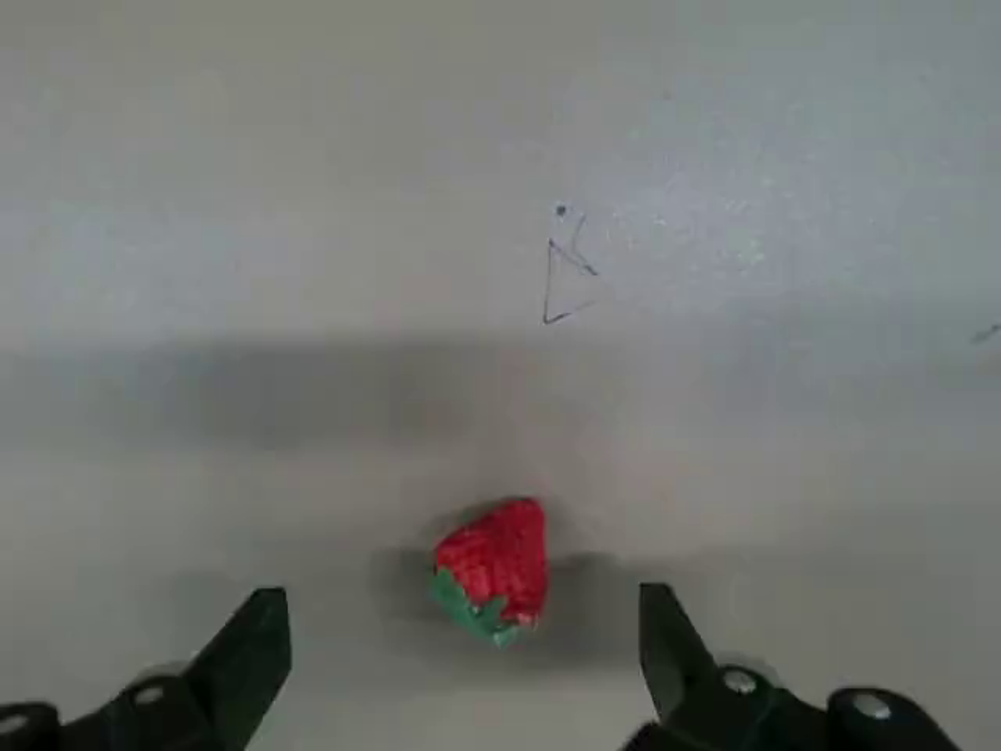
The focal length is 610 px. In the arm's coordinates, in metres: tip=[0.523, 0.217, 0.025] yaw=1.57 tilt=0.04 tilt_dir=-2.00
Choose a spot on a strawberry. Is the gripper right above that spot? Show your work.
Strawberry: pixel (493, 571)
Where the gripper would land: (469, 590)
Error right in the image ≈ 0.007 m
Error up in the image ≈ 0.006 m
Image right, in the arm's axes = (cos(yaw), sin(yaw)) = (cos(1.57), sin(1.57)) = (0.001, 1.000)
Image up, in the arm's axes = (-sin(yaw), cos(yaw)) = (-1.000, 0.001)
Move = error right × image right + error up × image up = 0.007 × (0.001, 1.000) + 0.006 × (-1.000, 0.001) = (-0.006, 0.007) m
Target = tip + move = (0.523, 0.217) + (-0.006, 0.007) = (0.517, 0.224) m
Length of the move = √((-0.006)² + 0.007²) = 0.009 m
Lined up (within 0.02 m)? 0.009 < 0.02, so yes
